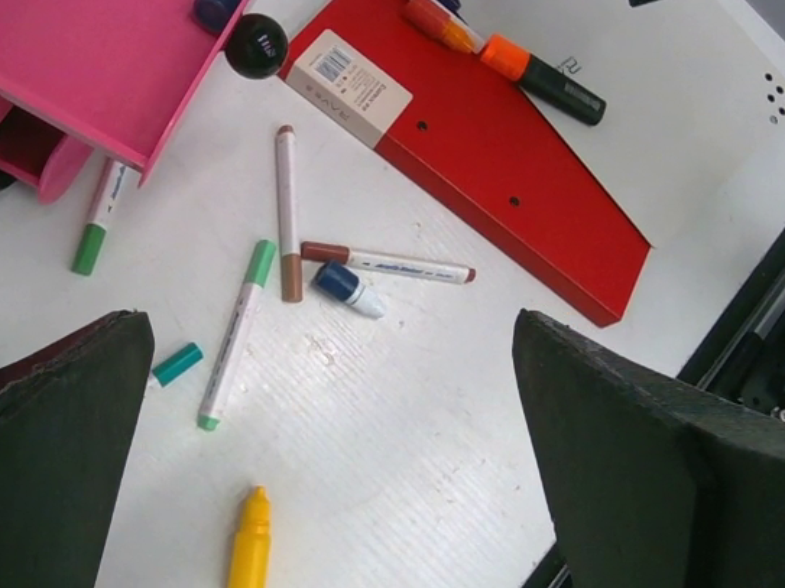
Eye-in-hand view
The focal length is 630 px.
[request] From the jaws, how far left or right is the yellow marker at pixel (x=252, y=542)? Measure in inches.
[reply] Left: 1.8 inches.
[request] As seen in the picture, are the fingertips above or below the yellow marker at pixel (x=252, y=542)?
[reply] Above.
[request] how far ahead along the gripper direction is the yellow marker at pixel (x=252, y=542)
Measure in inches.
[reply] 0.6 inches.
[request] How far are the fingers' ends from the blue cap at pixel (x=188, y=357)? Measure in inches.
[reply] 9.8 inches.
